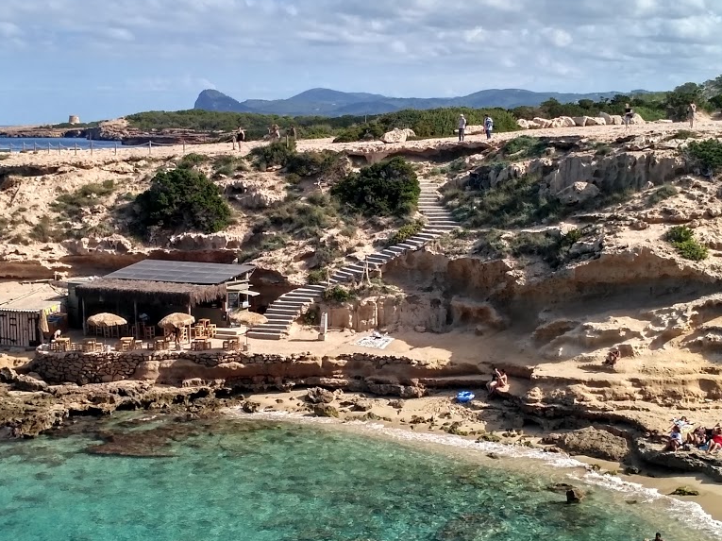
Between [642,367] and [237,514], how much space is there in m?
11.3

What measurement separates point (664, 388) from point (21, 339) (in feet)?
67.4

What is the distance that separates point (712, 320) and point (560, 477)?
6836mm

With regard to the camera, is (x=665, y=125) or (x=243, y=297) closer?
(x=243, y=297)

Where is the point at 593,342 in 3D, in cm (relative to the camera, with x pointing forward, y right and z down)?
(2633, 630, 195)

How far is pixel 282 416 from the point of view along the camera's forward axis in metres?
27.4

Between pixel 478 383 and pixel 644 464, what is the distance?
6317 millimetres

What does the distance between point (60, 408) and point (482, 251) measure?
1345cm

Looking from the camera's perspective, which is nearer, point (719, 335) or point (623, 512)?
point (623, 512)

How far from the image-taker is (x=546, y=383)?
26.1 metres

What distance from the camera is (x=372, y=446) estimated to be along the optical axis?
24943 mm

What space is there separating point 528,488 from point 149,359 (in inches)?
516

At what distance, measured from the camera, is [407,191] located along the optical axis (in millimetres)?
36711

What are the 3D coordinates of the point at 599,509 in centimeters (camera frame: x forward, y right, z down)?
(2073, 511, 510)

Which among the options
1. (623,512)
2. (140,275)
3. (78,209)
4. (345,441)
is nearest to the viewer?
(623,512)

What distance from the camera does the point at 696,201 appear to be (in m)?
29.9

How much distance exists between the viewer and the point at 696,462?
22040mm

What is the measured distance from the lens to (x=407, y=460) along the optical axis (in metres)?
23.9

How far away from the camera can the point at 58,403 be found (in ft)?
93.5

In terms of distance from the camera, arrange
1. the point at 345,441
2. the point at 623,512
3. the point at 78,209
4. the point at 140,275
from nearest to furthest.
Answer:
the point at 623,512 → the point at 345,441 → the point at 140,275 → the point at 78,209

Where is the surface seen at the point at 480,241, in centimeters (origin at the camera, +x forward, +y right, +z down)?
(3161, 390, -94)

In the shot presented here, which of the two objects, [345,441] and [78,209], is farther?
[78,209]

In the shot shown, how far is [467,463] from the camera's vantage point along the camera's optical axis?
77.5 ft
